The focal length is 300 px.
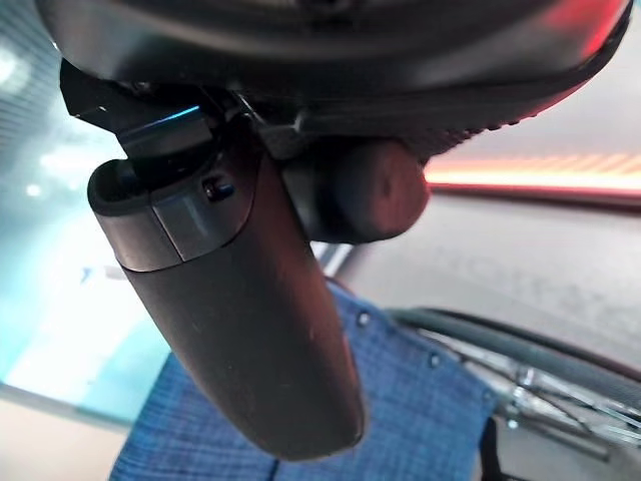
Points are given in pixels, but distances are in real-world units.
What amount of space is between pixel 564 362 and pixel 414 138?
0.328 metres

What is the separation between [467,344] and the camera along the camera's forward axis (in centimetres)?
34.7

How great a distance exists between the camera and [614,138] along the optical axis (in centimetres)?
59.5

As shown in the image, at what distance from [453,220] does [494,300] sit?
10.40 inches

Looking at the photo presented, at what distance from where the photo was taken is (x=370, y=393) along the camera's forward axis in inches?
10.51

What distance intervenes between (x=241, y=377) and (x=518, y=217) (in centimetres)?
91.3

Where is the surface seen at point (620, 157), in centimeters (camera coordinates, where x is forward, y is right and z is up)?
(61.5, 62.1, 19.1)

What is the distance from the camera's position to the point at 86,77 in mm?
50

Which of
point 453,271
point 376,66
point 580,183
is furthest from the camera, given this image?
point 453,271

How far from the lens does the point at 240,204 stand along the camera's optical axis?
0.181 ft

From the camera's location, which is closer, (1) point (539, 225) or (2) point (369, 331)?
(2) point (369, 331)

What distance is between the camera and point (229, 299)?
60 millimetres

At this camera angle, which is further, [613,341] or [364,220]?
[613,341]

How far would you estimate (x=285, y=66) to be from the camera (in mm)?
45

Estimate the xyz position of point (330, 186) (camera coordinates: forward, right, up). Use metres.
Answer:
(0.071, 0.002, 0.015)

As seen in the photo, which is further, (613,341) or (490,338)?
(613,341)

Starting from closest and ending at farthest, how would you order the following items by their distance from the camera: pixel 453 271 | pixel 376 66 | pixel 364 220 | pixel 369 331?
pixel 376 66
pixel 364 220
pixel 369 331
pixel 453 271

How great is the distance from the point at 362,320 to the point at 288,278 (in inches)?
8.68

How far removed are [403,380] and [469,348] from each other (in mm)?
116

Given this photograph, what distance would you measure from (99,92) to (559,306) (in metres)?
0.848

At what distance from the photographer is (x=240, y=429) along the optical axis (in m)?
0.076

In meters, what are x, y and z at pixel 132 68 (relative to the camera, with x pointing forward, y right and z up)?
(0.046, -0.029, 0.028)

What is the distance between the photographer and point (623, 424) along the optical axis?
428mm
